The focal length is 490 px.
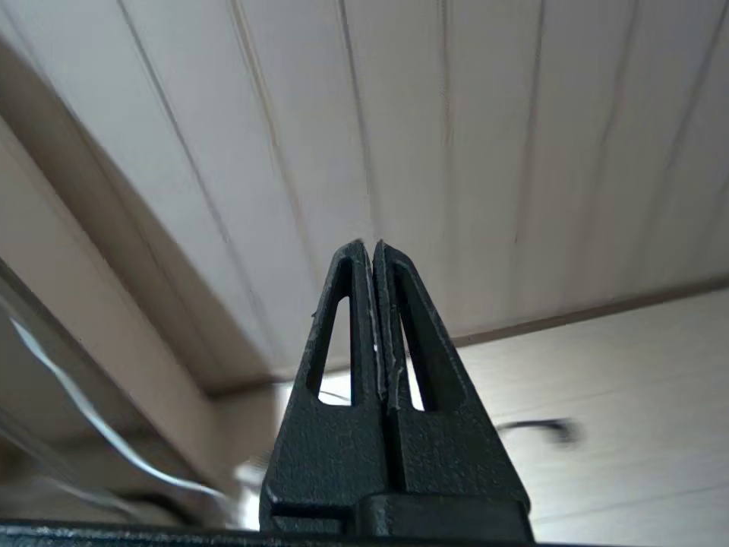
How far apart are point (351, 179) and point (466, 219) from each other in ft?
0.648

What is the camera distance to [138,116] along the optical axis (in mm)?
614

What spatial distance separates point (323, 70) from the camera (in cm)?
59.6

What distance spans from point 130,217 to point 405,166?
42.3cm

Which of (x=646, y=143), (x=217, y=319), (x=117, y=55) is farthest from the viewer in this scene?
(x=217, y=319)

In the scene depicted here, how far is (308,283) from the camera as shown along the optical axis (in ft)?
2.811

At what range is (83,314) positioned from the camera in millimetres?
636

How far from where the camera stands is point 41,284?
1.836 ft

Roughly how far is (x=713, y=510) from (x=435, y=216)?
0.555 m

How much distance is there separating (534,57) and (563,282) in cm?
42.1

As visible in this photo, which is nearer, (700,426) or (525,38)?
(525,38)

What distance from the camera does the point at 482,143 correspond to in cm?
68.4

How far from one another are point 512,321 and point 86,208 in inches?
30.22

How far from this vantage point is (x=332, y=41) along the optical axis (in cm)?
57.2

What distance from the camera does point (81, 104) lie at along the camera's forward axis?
595 millimetres

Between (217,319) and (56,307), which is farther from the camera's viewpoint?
(217,319)

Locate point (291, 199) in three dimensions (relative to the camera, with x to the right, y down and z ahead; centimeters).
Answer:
(-10.9, -11.0, 72.6)

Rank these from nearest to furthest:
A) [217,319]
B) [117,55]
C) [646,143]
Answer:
[117,55], [646,143], [217,319]

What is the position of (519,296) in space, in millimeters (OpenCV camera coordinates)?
(278, 42, 913)

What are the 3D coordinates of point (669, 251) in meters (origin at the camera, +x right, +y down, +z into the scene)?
(0.500, -0.037, 0.845)

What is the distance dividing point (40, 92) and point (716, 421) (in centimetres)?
105.2

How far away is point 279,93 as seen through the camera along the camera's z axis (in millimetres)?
611
